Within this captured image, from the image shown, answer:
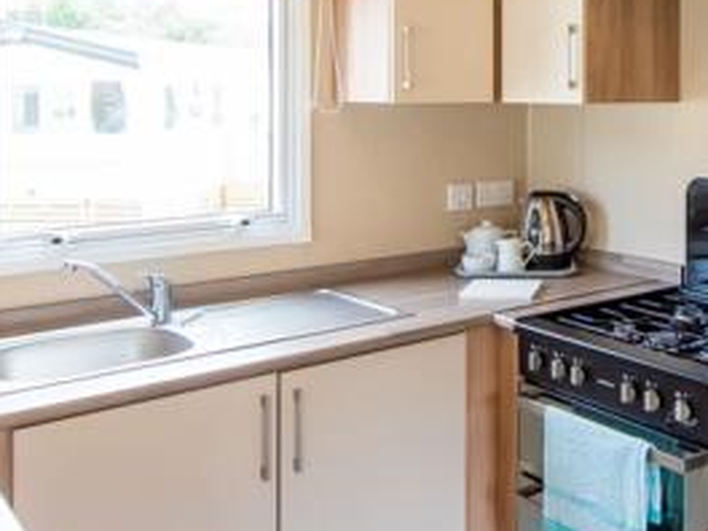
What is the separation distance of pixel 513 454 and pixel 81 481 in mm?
948

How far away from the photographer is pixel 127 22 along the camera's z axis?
2.63m

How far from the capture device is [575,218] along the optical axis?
290 centimetres

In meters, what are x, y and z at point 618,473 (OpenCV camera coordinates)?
(0.55, 0.43, 1.95)

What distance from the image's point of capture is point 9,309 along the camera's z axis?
8.19 feet

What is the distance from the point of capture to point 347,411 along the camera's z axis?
219 centimetres

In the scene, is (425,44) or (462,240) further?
(462,240)

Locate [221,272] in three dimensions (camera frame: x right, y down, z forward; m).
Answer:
(-0.32, 0.01, 2.72)

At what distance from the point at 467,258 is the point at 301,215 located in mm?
500

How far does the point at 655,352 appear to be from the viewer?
6.40 feet

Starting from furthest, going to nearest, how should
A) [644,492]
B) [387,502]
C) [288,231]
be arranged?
[288,231] → [387,502] → [644,492]

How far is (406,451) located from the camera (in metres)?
2.28

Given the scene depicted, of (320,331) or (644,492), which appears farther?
(320,331)

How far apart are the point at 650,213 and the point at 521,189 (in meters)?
0.58

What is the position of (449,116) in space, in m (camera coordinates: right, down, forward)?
(0.31, -0.46, 3.02)

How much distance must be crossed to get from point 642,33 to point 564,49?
0.77 feet

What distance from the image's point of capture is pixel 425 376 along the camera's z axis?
7.52ft

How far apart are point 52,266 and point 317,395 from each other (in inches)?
30.5

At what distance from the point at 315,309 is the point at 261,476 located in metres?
0.56

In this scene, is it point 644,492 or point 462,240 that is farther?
point 462,240

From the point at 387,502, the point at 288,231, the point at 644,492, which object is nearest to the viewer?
the point at 644,492

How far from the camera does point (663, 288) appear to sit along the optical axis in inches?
102

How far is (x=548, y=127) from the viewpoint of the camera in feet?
10.2
